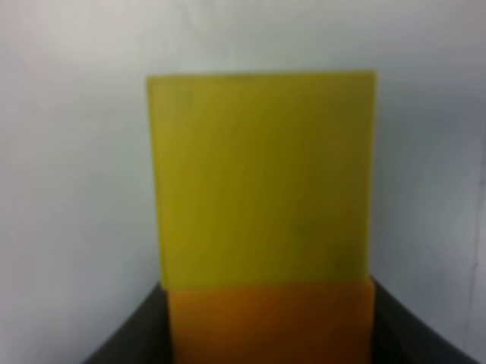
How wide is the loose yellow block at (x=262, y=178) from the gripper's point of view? Approximately 4.2 centimetres.
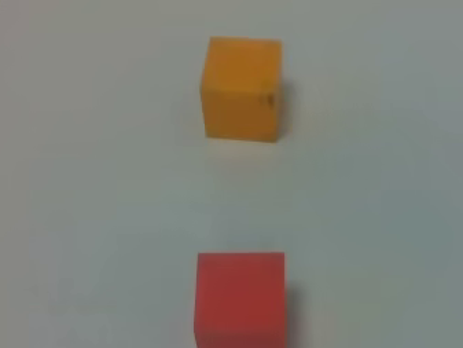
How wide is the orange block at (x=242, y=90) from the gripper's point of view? Approximately 4.3 centimetres.
